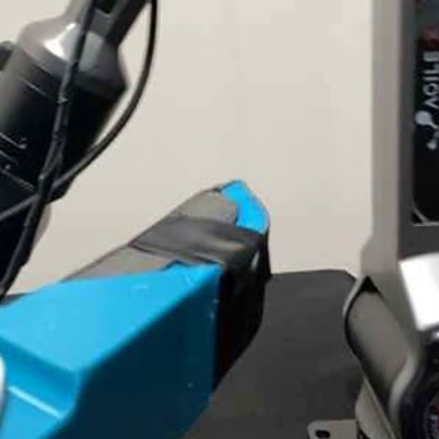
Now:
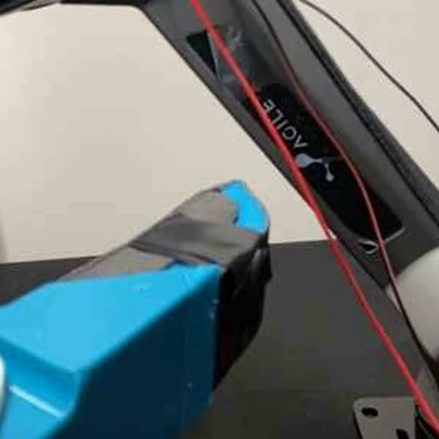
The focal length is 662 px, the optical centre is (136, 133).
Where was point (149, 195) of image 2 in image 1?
[119, 229]
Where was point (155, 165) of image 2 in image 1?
[125, 200]
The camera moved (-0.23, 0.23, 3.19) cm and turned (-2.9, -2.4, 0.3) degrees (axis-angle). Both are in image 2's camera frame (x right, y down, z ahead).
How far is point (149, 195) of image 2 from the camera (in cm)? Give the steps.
In image 1: (119, 229)
Lens distortion: small
Without the rotation = (119, 229) rotated by (2.9, 2.4, -0.3) degrees = (147, 195)
Disparity in x = 147 - 149 = -2 px, too small to triangulate
Depth by eye: about 71.6 cm
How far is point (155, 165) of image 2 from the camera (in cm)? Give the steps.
In image 1: (125, 200)
Lens distortion: small
Without the rotation = (125, 200) rotated by (2.9, 2.4, -0.3) degrees = (153, 166)
Disparity in x = 153 - 155 = -2 px, too small to triangulate
Depth by eye: about 70.6 cm
